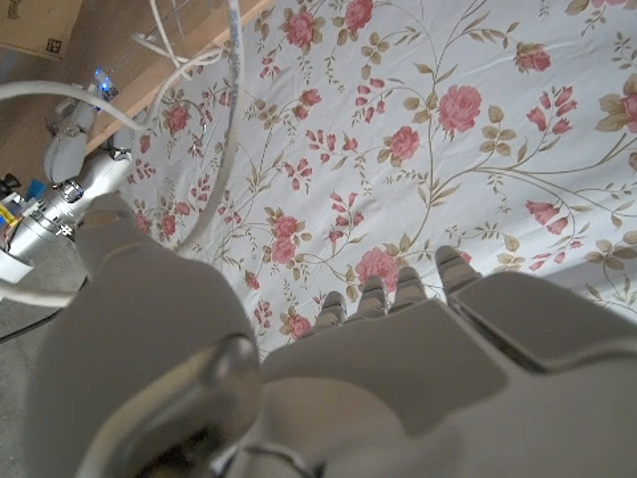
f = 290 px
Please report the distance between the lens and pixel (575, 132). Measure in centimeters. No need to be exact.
about 46 centimetres
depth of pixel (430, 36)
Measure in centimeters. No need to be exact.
about 50 centimetres
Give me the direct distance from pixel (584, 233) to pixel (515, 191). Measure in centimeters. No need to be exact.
about 10 centimetres
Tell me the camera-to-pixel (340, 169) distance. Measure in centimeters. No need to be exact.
about 57 centimetres
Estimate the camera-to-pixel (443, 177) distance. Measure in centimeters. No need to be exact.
about 52 centimetres
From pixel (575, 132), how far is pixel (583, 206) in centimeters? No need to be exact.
about 10 centimetres
